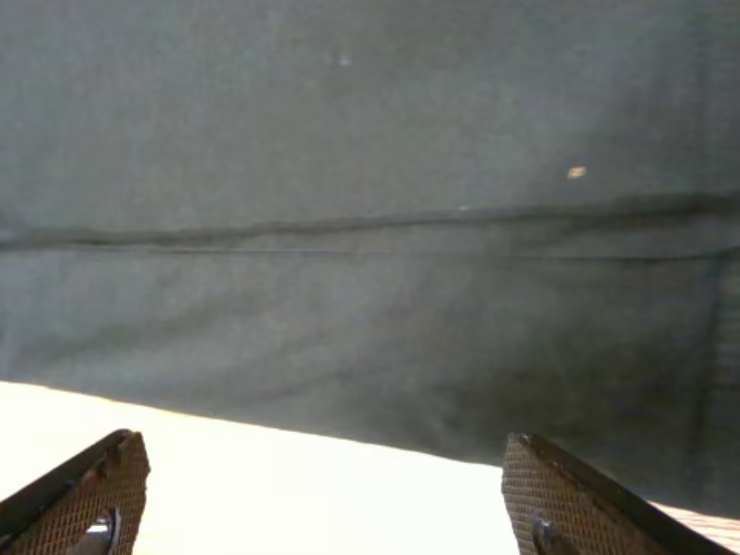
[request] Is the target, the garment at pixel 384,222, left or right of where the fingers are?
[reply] right
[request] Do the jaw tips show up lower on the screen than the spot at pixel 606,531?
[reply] no
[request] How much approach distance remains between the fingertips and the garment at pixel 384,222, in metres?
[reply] 0.105
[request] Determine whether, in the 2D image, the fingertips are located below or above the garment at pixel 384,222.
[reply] below
